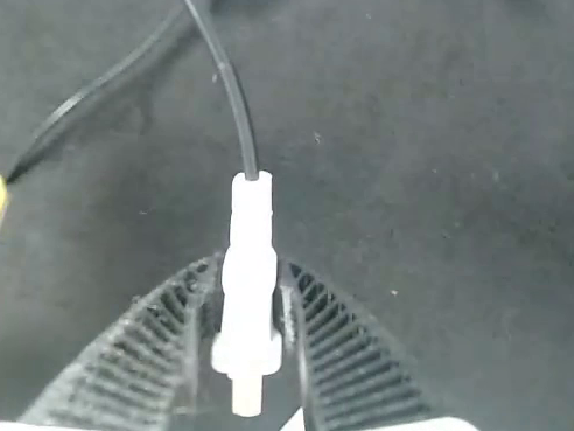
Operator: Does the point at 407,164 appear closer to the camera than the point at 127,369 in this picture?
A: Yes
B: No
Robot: B
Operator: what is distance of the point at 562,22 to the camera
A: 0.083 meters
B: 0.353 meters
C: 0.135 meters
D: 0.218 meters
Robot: D
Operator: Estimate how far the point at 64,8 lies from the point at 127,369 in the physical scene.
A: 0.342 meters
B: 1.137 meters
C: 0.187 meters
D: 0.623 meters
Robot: C
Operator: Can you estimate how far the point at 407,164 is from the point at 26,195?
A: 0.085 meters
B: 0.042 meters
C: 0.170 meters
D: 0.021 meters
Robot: C
